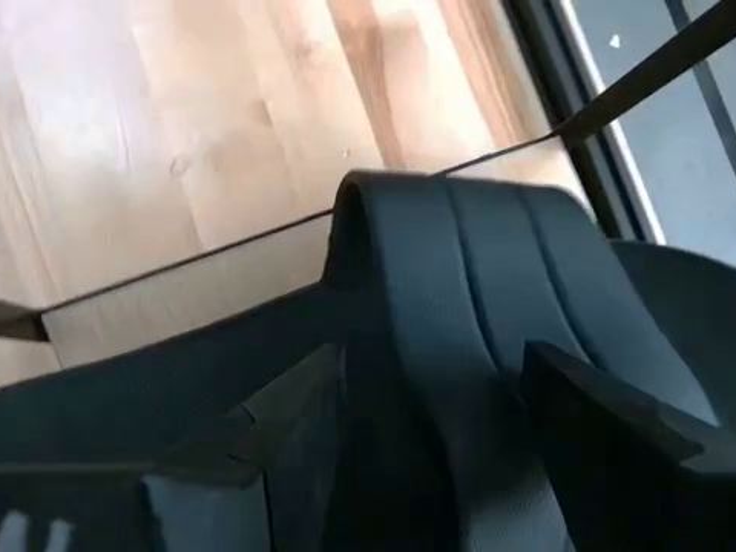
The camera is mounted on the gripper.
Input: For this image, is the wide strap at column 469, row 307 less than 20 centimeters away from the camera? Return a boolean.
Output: true
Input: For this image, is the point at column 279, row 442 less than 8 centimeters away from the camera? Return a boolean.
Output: true
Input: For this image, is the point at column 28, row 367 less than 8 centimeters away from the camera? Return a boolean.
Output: false
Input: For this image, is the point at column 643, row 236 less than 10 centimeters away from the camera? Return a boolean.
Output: false
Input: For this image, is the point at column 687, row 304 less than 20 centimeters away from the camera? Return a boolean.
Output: true
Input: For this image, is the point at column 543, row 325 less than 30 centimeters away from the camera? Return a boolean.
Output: true
